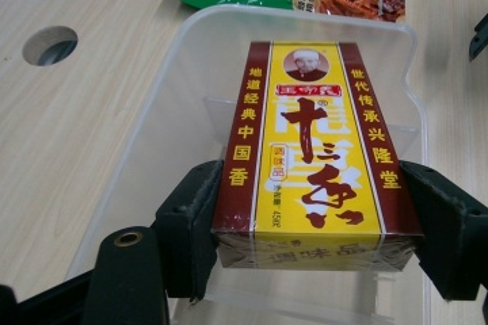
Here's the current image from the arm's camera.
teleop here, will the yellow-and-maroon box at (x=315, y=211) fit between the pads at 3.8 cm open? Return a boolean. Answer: False
